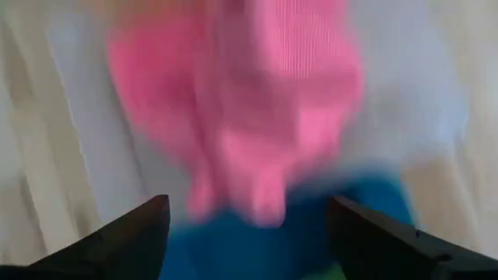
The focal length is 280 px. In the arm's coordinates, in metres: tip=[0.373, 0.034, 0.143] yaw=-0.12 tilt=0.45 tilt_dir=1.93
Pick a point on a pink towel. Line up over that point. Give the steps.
Pink towel: at (237, 73)
Where the gripper would land: (265, 190)
Gap right in the image ≈ -0.021 m
Gap up in the image ≈ 0.084 m
Image right, in the arm's axes = (cos(yaw), sin(yaw)) = (cos(-0.12), sin(-0.12)) = (0.993, -0.120)
Image up, in the arm's axes = (-sin(yaw), cos(yaw)) = (0.120, 0.993)
Move = gap right · image right + gap up · image up = -0.021 · (0.993, -0.120) + 0.084 · (0.120, 0.993) = (-0.011, 0.086) m
Goal = tip + move = (0.373, 0.034) + (-0.011, 0.086) = (0.362, 0.120) m
Length of the move = √((-0.011)² + 0.086²) = 0.087 m
Lined up to begin with (within 0.02 m)? 0.087 ≥ 0.02, so no
